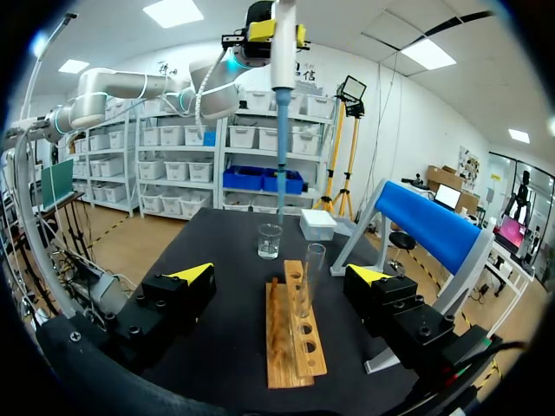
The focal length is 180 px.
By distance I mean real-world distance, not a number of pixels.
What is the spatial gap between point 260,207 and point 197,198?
78.1cm

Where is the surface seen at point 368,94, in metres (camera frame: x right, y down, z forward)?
(1.269, -1.580, 2.092)

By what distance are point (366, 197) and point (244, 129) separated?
6.506 feet

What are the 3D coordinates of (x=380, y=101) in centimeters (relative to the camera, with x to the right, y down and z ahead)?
(146.9, -150.4, 213.0)

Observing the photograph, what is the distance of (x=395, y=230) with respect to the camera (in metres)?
2.052

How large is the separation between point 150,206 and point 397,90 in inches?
156.97

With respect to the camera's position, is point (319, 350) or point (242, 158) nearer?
point (319, 350)

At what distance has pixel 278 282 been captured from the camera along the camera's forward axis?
1.342 ft

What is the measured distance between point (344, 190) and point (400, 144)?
4.641ft

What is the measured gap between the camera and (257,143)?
1.915 m

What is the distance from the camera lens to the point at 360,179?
2.511 m

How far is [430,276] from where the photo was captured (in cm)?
144.3

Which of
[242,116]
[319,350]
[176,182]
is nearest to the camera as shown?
[319,350]

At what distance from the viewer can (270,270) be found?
1.472ft

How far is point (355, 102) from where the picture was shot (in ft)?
5.589

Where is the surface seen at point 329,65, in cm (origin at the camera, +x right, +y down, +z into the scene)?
(66.1, -190.8, 195.1)

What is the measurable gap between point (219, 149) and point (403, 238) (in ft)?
6.990

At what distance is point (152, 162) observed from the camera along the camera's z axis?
1.741m

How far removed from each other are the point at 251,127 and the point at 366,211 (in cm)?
165.5

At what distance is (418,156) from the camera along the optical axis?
241.1cm

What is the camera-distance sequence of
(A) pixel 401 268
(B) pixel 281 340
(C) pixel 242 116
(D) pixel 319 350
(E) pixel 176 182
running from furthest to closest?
(C) pixel 242 116 > (E) pixel 176 182 > (A) pixel 401 268 > (B) pixel 281 340 > (D) pixel 319 350

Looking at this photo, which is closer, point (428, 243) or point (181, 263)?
point (428, 243)

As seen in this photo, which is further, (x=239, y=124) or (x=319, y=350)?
(x=239, y=124)
